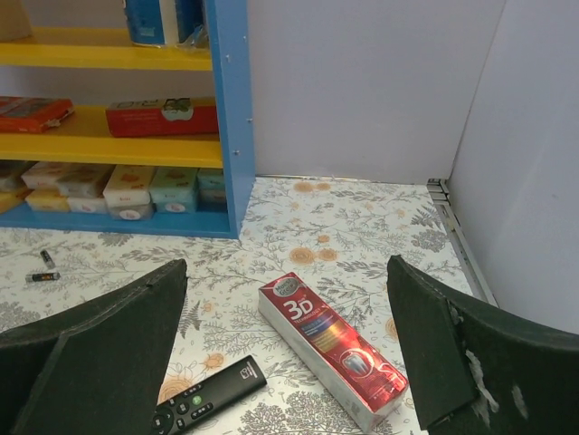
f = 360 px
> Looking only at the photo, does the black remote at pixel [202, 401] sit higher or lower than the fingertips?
lower
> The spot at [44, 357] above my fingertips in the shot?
no
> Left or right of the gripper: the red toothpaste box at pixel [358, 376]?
right
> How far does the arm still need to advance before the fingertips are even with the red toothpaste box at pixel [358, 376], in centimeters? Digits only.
2.8
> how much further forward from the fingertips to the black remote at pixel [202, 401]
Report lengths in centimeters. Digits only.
1.0
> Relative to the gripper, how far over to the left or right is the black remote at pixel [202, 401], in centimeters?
left 8.8
